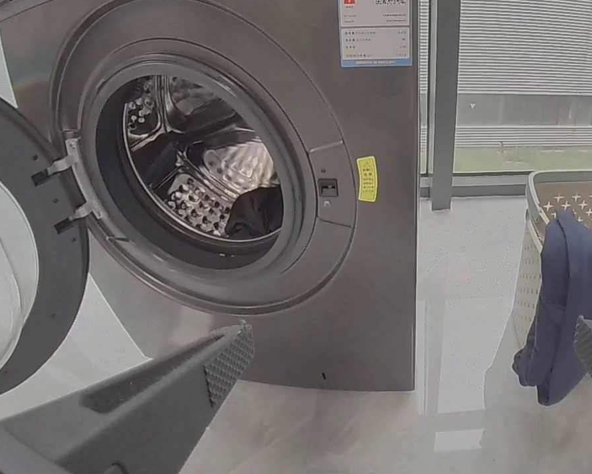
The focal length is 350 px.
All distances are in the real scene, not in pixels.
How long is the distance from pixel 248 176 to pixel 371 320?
0.406 meters

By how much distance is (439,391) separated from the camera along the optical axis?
0.618m

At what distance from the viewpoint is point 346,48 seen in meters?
0.279

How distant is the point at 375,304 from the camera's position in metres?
0.477

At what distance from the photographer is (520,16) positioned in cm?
73.8

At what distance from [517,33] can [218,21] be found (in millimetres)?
965

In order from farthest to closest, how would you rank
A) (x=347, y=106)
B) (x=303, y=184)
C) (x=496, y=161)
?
(x=496, y=161) → (x=303, y=184) → (x=347, y=106)

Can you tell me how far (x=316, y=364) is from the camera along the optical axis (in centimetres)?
61.3

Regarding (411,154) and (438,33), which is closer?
(411,154)

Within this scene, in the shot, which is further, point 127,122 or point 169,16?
point 127,122

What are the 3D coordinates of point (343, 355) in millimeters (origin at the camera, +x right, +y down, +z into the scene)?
(71, 197, 576)

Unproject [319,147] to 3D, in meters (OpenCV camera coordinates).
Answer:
(0.023, -0.094, 0.359)

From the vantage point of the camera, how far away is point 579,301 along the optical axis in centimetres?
34.5

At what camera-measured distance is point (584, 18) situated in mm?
665

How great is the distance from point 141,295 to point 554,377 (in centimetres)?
68.2

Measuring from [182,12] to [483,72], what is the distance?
952 mm

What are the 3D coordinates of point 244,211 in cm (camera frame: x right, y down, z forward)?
(-9.4, -4.5, 64.6)

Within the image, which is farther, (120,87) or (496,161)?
(496,161)

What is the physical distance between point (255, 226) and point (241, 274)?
0.137 metres

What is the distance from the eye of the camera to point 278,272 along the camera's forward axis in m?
0.492

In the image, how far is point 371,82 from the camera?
0.956ft

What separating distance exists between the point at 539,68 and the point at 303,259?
0.991 meters

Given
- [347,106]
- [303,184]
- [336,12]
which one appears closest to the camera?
[336,12]
